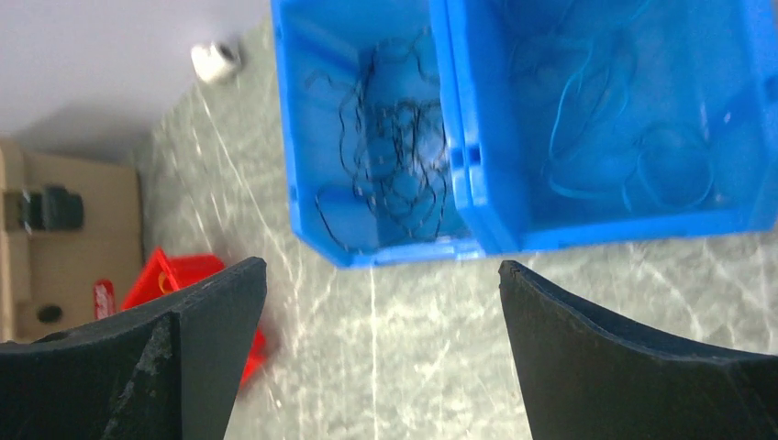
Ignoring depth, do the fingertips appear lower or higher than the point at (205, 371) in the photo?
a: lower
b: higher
b: higher

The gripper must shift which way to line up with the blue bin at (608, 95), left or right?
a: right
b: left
a: right

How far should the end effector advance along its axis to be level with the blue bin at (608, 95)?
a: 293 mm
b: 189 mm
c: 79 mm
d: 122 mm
b: 189 mm

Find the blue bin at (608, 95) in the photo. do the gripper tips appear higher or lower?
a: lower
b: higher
a: lower

